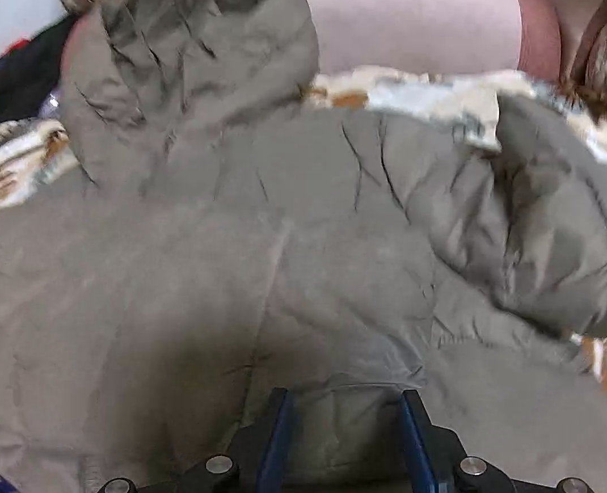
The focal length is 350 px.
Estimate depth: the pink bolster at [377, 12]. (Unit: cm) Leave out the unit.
38.4

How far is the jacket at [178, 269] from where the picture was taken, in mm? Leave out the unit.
166

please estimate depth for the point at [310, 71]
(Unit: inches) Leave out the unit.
12.2

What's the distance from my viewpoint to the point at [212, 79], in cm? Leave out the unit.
28.5

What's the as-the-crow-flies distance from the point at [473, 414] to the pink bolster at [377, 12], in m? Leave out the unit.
0.469

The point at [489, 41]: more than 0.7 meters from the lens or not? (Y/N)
N

